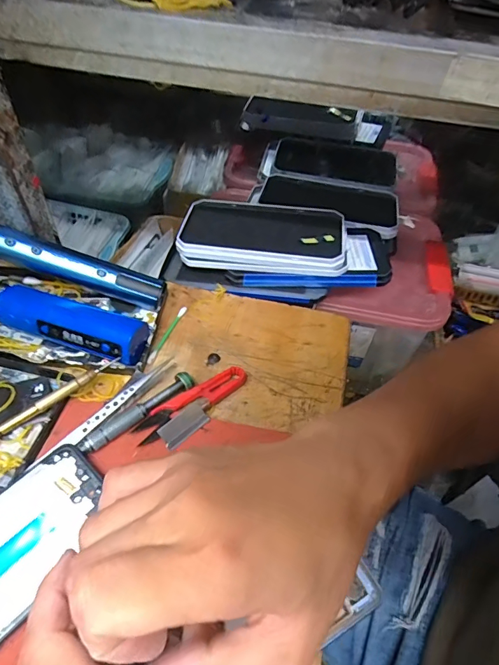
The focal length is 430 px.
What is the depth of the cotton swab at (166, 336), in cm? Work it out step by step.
Edge pixels: (185, 306), (148, 364)
Real size across the line of sight ≈ 6.3 cm
Apparent size = √((185 - 148)² + (364 - 306)²) = 69 px
Distance = focal length · real size / apparent size = 430 · 6.3 / 69 = 39.3 cm
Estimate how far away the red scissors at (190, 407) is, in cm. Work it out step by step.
Edge pixels: (142, 446), (240, 367)
Real size across the line of sight ≈ 10.2 cm
Apparent size = √((240 - 142)² + (446 - 367)²) = 126 px
Distance = focal length · real size / apparent size = 430 · 10.2 / 126 = 34.8 cm
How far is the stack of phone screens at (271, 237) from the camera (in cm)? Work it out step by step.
Edge pixels: (177, 232), (346, 248)
Real size across the line of sight ≈ 18.7 cm
Apparent size = √((346 - 177)² + (248 - 232)²) = 170 px
Distance = focal length · real size / apparent size = 430 · 18.7 / 170 = 47.3 cm
